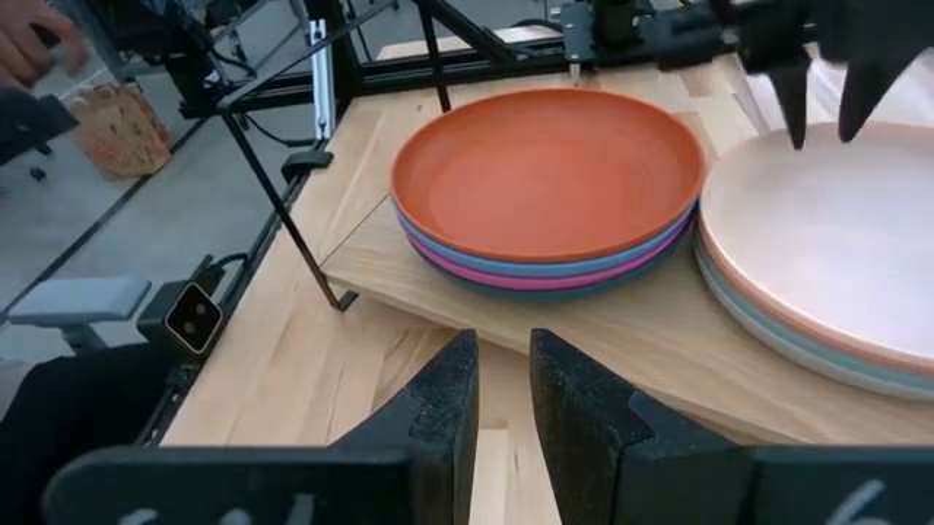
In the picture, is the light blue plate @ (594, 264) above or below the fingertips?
Above.
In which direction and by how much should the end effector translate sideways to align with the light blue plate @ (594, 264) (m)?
0.057 meters to the right.
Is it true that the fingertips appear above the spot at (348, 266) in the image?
No.
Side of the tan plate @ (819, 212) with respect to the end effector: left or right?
Right.
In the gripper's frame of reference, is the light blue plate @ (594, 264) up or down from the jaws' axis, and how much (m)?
0.032 meters down.
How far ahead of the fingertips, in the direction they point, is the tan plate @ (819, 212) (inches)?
7.0 inches.
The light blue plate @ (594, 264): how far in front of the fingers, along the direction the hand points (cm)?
13.9 centimeters.
